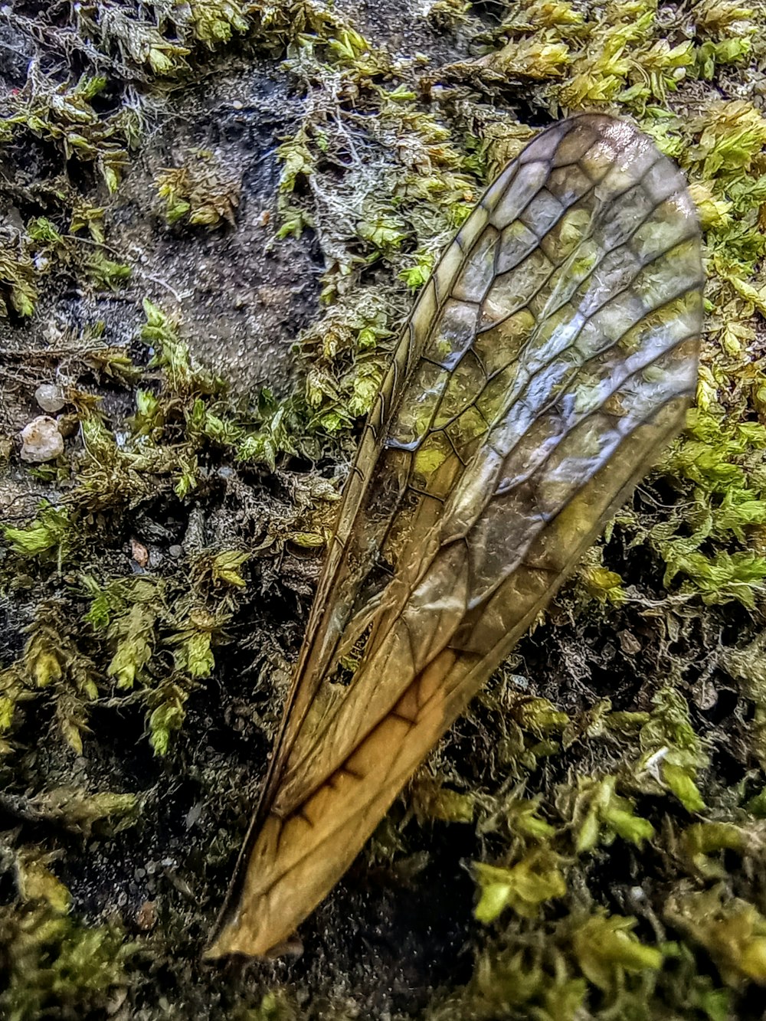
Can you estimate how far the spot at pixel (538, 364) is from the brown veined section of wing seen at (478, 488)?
0.4cm
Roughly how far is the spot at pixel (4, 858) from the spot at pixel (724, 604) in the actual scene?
2.7cm
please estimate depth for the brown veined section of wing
2.3cm
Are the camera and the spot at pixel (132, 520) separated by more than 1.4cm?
yep
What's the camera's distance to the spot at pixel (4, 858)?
2.6cm
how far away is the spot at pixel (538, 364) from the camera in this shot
2.4cm
